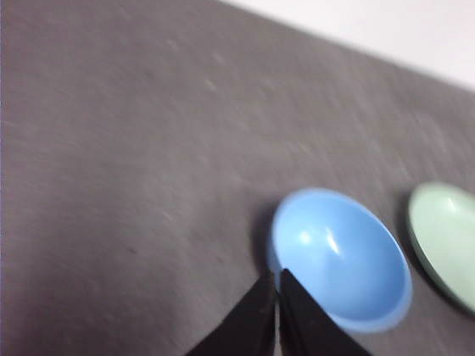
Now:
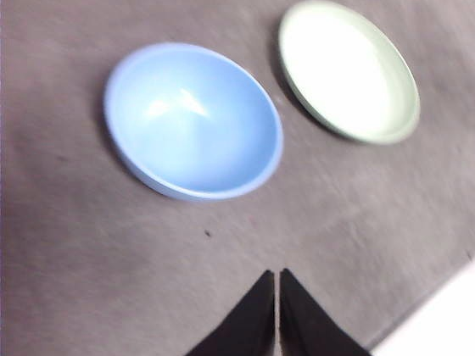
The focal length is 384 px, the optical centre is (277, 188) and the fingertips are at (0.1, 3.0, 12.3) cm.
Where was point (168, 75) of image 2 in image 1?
[319, 214]
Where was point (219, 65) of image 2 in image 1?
[362, 218]
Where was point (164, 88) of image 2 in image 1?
[312, 224]
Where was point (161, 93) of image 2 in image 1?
[309, 228]
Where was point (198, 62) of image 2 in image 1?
[346, 210]
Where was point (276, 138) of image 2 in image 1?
[405, 289]
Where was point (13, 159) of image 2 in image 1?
[187, 251]
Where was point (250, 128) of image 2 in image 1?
[379, 275]
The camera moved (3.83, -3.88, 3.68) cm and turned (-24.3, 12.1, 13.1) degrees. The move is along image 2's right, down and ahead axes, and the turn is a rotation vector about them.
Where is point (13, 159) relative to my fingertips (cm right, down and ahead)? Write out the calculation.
Match in image 1: (187, 251)
Lens distortion: small
Corrected for the turn = (187, 251) rotated by (24.3, -12.1, -13.1) degrees = (93, 116)
Shift in x = 93 - 13 = 80 px
Pixels from centre = 93 - 277 = -184 px
Depth = (focal length * move right - pixels from centre * move ahead) / shift = (384 * 3.83 - (-184) * 3.68) / 80 = (1470.72 - (-677.12)) / 80 = 2147.84 / 80 = 26.8 cm
Right of the camera ≈ -18.2 cm
Down from the camera ≈ -2.0 cm
Offset = (right, down, depth) - fingertips = (-18.2, -2.0, 26.8) - (0.1, 3.0, 12.3) = (-18.3, -5.0, 14.5) cm
Would closing now pinch that exact spot? no
